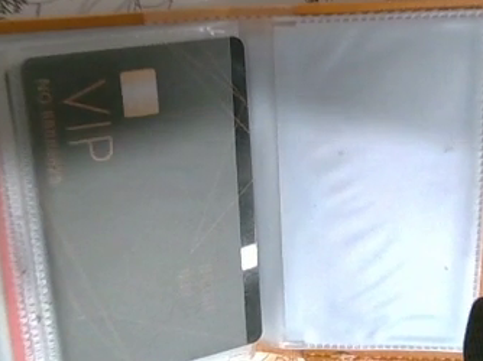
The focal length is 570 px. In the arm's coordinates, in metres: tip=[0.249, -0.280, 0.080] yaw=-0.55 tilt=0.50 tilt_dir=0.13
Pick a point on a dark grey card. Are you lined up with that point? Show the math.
Dark grey card: pixel (149, 205)
Spot straight below the gripper: (136, 229)
Offset right in the image ≈ 0.004 m
Offset up in the image ≈ 0.006 m
Image right, in the arm's axes = (cos(yaw), sin(yaw)) = (cos(-0.55), sin(-0.55)) = (0.853, -0.523)
Image up, in the arm's axes = (-sin(yaw), cos(yaw)) = (0.523, 0.853)
Move = offset right × image right + offset up × image up = 0.004 × (0.853, -0.523) + 0.006 × (0.523, 0.853) = (0.007, 0.003) m
New position = tip + move = (0.249, -0.280) + (0.007, 0.003) = (0.256, -0.277) m
Distance to move = √(0.007² + 0.003²) = 0.008 m
Lined up (within 0.02 m)? 0.008 < 0.02, so yes
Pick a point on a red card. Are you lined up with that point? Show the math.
Red card: pixel (0, 234)
Spot straight below the gripper: (136, 229)
Offset right in the image ≈ -0.032 m
Offset up in the image ≈ 0.002 m
Image right, in the arm's axes = (cos(yaw), sin(yaw)) = (cos(-0.55), sin(-0.55)) = (0.853, -0.523)
Image up, in the arm's axes = (-sin(yaw), cos(yaw)) = (0.523, 0.853)
Move = offset right × image right + offset up × image up = -0.032 × (0.853, -0.523) + 0.002 × (0.523, 0.853) = (-0.026, 0.018) m
New position = tip + move = (0.249, -0.280) + (-0.026, 0.018) = (0.223, -0.262) m
Distance to move = √((-0.026)² + 0.018²) = 0.032 m
Lined up (within 0.02 m)? 0.032 ≥ 0.02, so no
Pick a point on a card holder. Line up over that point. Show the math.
Card holder: pixel (379, 176)
Spot straight below the gripper: (136, 229)
Offset right in the image ≈ 0.062 m
Offset up in the image ≈ 0.010 m
Image right, in the arm's axes = (cos(yaw), sin(yaw)) = (cos(-0.55), sin(-0.55)) = (0.853, -0.523)
Image up, in the arm's axes = (-sin(yaw), cos(yaw)) = (0.523, 0.853)
Move = offset right × image right + offset up × image up = 0.062 × (0.853, -0.523) + 0.010 × (0.523, 0.853) = (0.058, -0.024) m
New position = tip + move = (0.249, -0.280) + (0.058, -0.024) = (0.307, -0.304) m
Distance to move = √(0.058² + (-0.024)²) = 0.063 m
Lined up before the move (within 0.02 m)? 0.063 ≥ 0.02, so no
